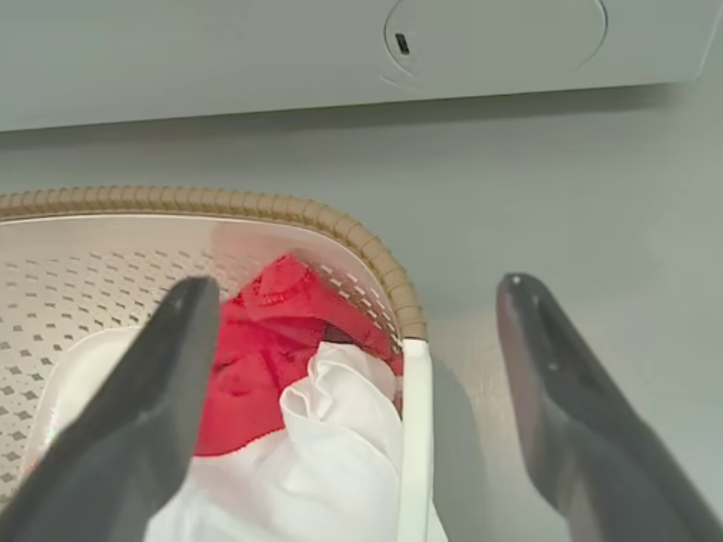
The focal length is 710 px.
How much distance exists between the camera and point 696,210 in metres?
0.36

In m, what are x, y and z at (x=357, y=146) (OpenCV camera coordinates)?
(-0.002, -0.074, 0.416)

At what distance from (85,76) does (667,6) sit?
301mm

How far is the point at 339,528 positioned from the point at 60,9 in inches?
10.37

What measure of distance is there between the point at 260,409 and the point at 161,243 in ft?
0.29

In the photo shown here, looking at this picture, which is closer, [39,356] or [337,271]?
[337,271]

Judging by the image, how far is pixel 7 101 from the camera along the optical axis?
429 mm

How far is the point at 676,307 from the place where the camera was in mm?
348

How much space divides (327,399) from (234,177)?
208mm

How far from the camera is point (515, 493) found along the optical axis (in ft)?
1.11

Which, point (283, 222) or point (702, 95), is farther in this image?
point (702, 95)

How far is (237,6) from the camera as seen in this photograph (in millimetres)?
309

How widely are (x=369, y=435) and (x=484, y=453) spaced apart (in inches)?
4.51

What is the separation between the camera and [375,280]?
257mm

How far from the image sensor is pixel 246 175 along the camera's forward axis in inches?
16.95

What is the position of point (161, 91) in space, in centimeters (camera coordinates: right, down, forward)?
(-11.4, -10.3, 39.6)

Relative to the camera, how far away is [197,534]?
258 mm

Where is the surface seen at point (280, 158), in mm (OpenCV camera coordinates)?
(-49, -69, 427)

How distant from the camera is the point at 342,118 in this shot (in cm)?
42.4

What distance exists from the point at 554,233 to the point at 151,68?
233mm

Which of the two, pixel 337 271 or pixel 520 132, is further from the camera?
pixel 520 132
